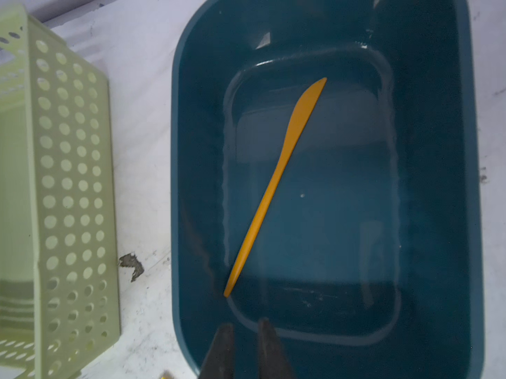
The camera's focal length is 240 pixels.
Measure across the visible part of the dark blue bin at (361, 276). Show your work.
True span ≈ 16.2 cm
Edges: (171, 209), (479, 206)
Span in pixels = √((479 − 171)² + (209 − 206)²) = 308 px
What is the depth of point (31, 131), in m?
0.171
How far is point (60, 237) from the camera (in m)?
0.185
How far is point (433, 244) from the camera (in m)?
0.137
